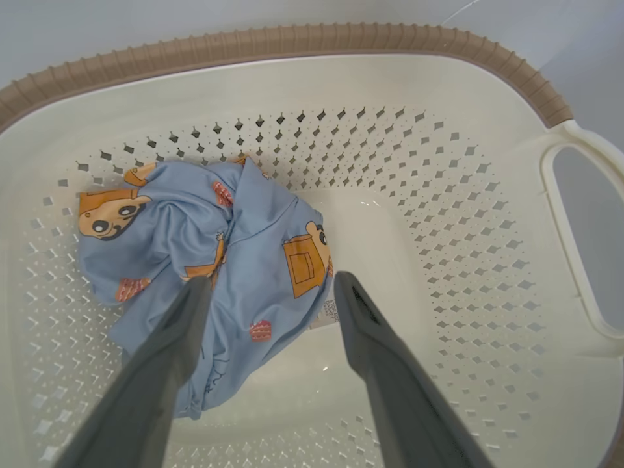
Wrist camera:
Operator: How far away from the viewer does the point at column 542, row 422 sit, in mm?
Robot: 166 mm
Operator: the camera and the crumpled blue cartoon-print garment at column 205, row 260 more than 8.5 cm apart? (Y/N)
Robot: Y
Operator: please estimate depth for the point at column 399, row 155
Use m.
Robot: 0.21 m
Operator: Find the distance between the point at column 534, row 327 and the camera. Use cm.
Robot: 18 cm
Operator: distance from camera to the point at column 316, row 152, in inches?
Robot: 8 in
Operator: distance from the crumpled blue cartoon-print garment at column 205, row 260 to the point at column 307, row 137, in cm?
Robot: 9 cm
